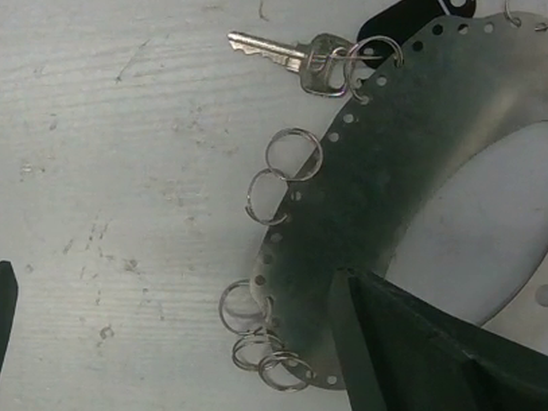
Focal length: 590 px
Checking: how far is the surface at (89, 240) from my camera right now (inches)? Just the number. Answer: 10.0
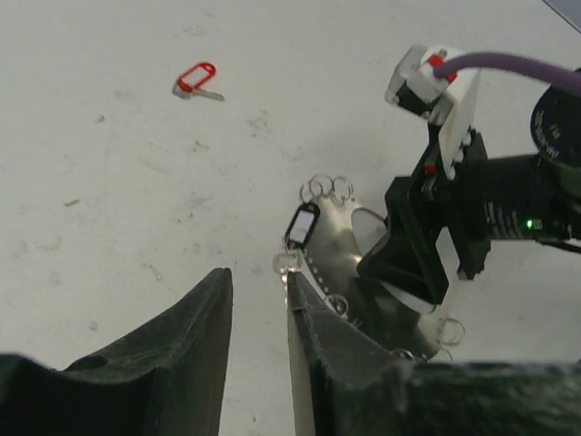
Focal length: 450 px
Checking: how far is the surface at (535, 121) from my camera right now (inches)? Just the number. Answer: 8.5
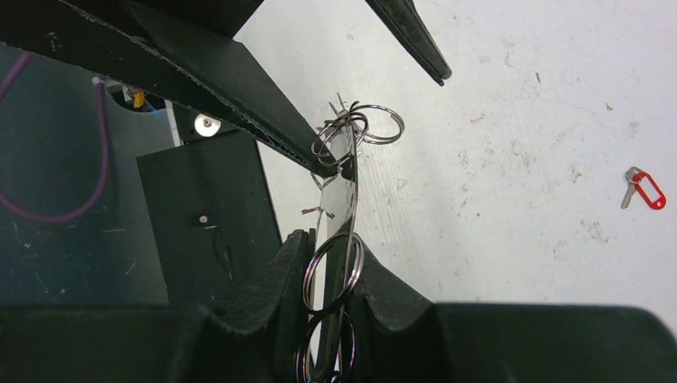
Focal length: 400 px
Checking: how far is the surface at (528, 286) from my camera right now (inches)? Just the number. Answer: 17.7
